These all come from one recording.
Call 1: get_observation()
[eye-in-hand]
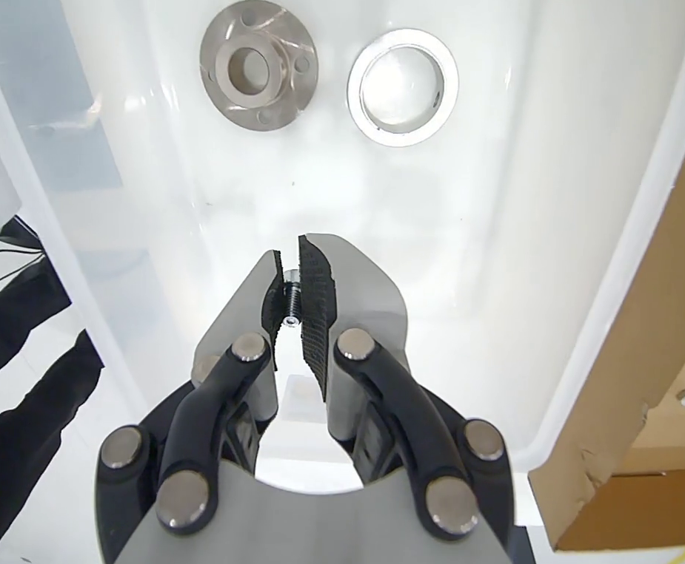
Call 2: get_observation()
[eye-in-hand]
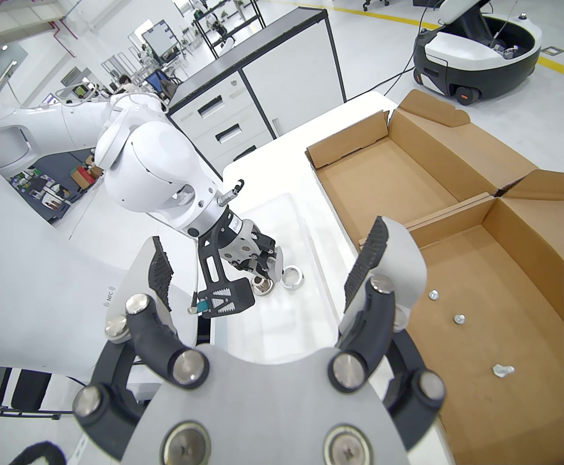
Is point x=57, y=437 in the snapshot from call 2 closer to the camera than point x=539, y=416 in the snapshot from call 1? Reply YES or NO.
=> NO.
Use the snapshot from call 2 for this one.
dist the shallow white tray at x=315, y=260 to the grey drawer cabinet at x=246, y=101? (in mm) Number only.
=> 819
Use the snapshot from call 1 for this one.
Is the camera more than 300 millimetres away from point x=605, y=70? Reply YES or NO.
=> NO.
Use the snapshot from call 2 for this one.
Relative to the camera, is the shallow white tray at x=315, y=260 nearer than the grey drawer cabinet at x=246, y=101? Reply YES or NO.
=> YES.
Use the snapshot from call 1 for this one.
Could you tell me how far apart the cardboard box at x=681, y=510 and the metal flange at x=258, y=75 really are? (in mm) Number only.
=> 473
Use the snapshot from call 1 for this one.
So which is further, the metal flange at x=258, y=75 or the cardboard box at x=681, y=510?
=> cardboard box
